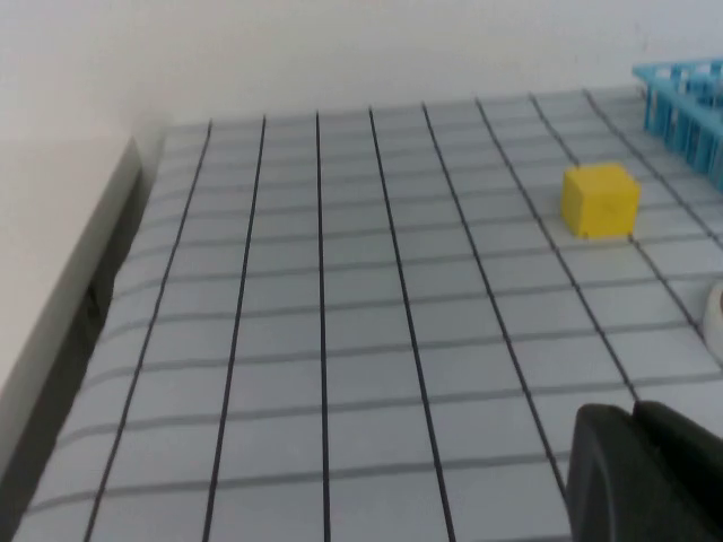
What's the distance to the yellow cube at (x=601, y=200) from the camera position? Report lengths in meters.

about 0.427 m

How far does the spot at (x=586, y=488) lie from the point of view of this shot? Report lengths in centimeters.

about 10.7 cm

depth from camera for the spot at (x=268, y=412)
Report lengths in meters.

about 0.331 m

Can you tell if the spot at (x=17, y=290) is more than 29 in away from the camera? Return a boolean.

false

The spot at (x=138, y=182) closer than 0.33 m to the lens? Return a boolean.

false

